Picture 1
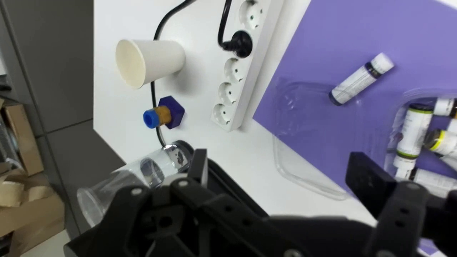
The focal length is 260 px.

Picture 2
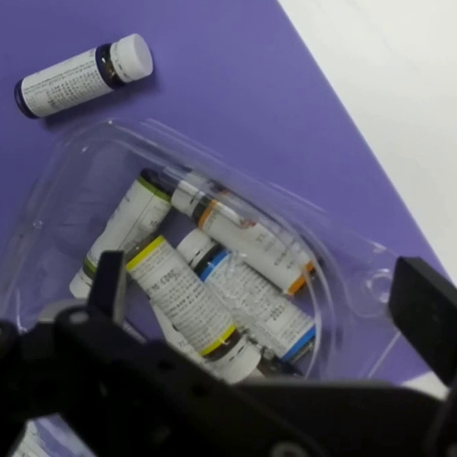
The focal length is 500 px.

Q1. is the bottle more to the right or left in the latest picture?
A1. left

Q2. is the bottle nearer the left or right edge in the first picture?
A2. right

